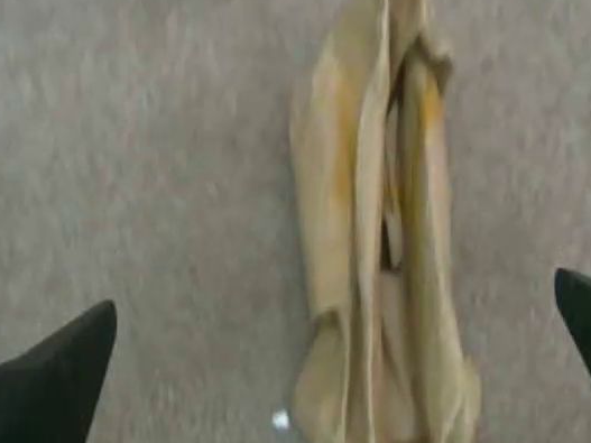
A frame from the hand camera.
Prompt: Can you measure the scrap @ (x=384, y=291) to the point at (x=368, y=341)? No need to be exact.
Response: 0.02 m

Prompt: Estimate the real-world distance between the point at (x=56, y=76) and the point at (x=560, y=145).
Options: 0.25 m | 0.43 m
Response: 0.25 m

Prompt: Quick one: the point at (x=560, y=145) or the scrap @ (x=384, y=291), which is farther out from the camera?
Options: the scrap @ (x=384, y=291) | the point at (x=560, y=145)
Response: the point at (x=560, y=145)

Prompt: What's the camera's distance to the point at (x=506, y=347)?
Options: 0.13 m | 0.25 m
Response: 0.25 m

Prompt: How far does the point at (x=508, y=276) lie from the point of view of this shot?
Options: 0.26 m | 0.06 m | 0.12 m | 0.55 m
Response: 0.26 m

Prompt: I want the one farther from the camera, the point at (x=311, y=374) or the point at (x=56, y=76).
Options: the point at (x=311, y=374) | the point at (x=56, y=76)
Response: the point at (x=56, y=76)

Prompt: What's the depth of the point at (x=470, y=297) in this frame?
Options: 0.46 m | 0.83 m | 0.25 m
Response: 0.25 m

